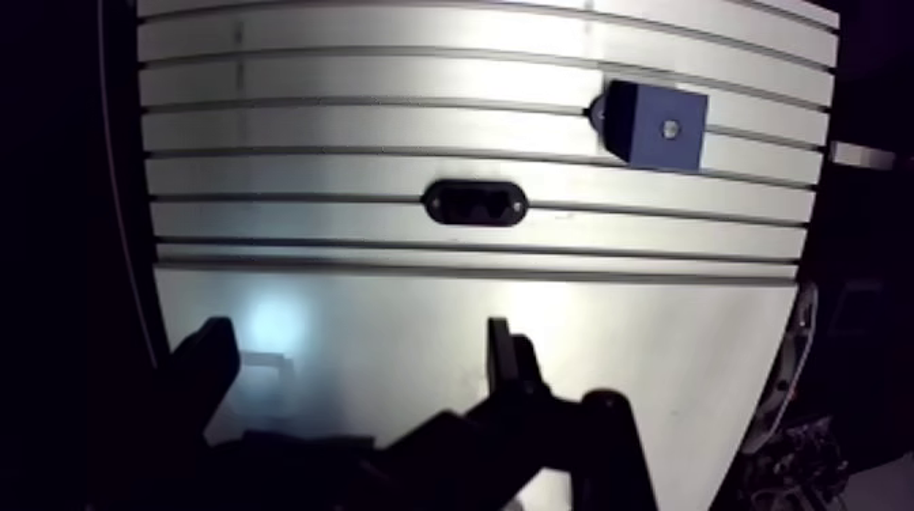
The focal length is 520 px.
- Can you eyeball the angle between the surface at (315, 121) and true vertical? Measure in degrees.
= 90
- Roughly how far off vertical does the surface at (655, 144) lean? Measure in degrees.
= 88
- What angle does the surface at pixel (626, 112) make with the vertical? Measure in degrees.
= 9
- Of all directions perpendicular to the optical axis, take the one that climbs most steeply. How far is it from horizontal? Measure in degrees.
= 20
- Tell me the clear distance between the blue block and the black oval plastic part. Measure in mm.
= 95
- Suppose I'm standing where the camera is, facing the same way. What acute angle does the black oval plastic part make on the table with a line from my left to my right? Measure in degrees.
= 4
